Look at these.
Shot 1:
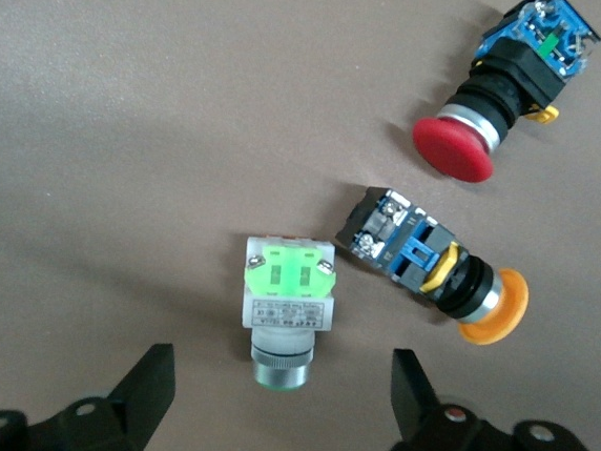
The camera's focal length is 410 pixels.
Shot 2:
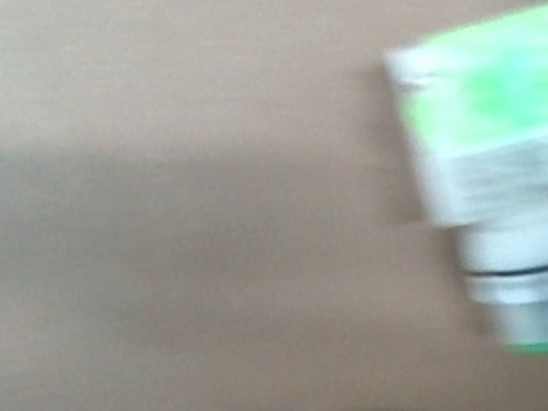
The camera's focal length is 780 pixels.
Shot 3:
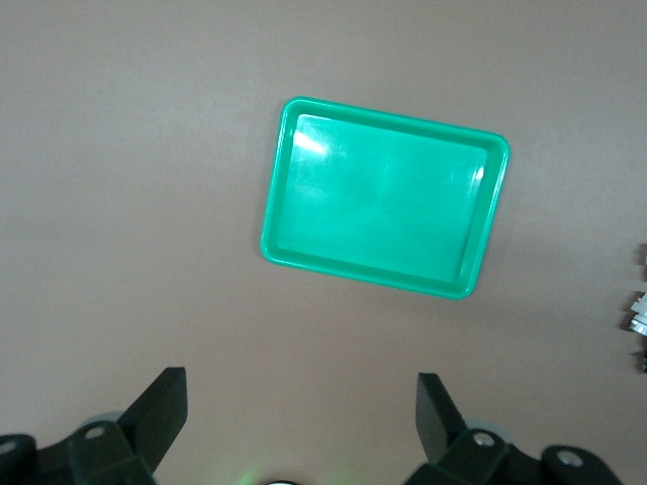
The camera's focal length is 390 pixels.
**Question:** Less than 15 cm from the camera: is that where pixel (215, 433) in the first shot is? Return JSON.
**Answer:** {"result": false}

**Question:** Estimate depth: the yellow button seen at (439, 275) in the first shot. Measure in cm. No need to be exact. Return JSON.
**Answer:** {"result_cm": 16}

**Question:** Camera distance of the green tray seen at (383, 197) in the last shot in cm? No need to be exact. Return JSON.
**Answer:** {"result_cm": 61}

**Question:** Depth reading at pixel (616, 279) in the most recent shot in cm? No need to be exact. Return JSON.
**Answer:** {"result_cm": 61}

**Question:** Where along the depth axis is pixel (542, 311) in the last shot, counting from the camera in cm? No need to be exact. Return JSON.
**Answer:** {"result_cm": 63}

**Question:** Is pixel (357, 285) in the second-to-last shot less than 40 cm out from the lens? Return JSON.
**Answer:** {"result": true}

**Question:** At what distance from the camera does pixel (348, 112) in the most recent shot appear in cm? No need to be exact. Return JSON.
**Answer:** {"result_cm": 57}

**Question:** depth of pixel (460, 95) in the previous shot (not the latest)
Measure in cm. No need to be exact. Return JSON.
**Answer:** {"result_cm": 14}

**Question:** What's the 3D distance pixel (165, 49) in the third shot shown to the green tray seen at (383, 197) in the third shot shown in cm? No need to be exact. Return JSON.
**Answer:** {"result_cm": 40}

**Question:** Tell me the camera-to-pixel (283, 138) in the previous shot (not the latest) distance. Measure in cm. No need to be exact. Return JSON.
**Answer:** {"result_cm": 17}

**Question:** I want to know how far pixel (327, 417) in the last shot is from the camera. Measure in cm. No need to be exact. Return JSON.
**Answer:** {"result_cm": 68}

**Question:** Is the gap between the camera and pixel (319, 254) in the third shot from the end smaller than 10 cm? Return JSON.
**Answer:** {"result": false}

